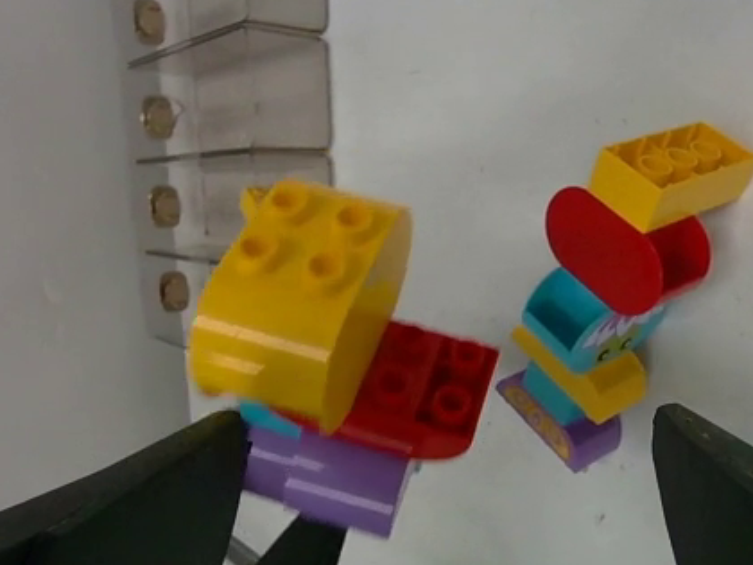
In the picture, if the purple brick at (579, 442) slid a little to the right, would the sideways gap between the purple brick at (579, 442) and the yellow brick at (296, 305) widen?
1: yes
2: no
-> 1
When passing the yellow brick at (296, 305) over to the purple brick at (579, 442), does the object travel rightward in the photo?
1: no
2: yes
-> 2
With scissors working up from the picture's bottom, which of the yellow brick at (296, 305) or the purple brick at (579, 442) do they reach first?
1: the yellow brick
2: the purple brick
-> 2
